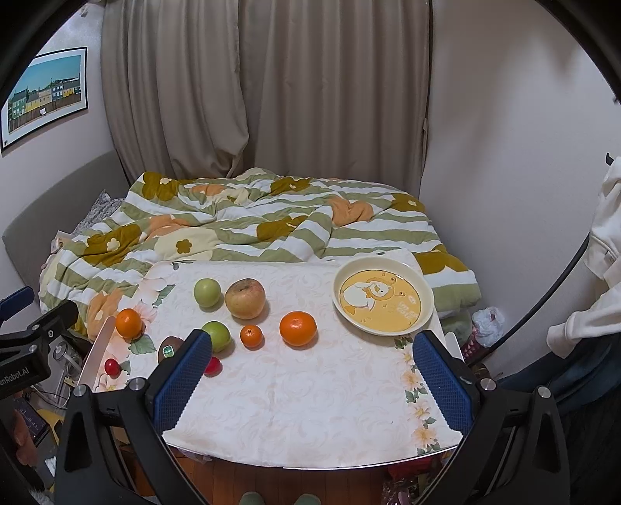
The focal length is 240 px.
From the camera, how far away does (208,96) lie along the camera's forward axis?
1.03 m

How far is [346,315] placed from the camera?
381 millimetres

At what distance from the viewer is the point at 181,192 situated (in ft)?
3.46

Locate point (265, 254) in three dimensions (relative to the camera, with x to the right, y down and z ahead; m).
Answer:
(-0.147, -0.036, 0.762)

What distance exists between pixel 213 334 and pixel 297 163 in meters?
1.40

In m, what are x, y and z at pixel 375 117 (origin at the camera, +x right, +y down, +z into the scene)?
(0.403, -0.919, 1.235)

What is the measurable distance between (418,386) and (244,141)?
4.629 feet

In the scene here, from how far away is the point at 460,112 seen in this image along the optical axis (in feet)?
2.64

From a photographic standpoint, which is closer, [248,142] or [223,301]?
[223,301]

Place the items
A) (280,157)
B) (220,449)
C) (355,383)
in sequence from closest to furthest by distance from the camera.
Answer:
(220,449)
(355,383)
(280,157)

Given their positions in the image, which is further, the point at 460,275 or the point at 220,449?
the point at 460,275

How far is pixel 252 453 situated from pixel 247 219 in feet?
2.93

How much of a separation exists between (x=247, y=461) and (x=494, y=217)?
1.04m

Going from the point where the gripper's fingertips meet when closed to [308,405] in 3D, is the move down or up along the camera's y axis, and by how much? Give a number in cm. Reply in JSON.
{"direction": "down", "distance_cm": 16.2}

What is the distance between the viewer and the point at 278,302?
0.45 m

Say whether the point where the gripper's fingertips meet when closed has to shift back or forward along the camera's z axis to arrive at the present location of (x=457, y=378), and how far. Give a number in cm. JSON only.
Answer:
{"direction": "back", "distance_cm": 6.0}

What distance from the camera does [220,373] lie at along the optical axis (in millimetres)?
329

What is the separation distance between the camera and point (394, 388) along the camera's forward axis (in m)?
0.31

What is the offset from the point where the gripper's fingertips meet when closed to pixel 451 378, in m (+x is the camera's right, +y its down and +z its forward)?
(0.052, 0.006, -0.058)

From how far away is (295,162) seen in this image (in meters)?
1.49

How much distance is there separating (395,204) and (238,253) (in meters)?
0.80

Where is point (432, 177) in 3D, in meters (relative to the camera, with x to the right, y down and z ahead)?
(0.719, -0.516, 1.202)

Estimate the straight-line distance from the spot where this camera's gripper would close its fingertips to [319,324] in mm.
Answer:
290

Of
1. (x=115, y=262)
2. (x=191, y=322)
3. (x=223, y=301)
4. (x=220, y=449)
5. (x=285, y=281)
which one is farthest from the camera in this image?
(x=115, y=262)

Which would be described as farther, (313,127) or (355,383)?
(313,127)

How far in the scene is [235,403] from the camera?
29.4cm

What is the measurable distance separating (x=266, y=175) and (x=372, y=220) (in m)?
0.71
